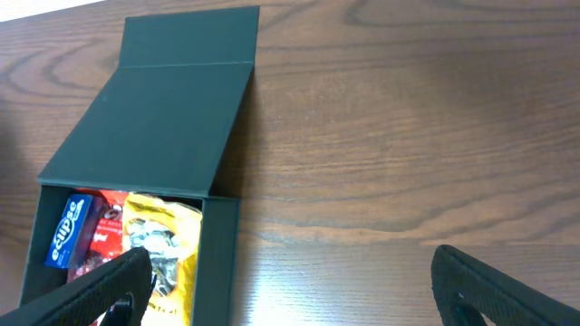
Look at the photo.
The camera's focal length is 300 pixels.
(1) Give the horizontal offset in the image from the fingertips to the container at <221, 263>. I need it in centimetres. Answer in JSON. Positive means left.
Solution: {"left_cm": 6.8}
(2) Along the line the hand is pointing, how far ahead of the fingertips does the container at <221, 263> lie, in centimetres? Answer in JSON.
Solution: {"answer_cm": 15.8}
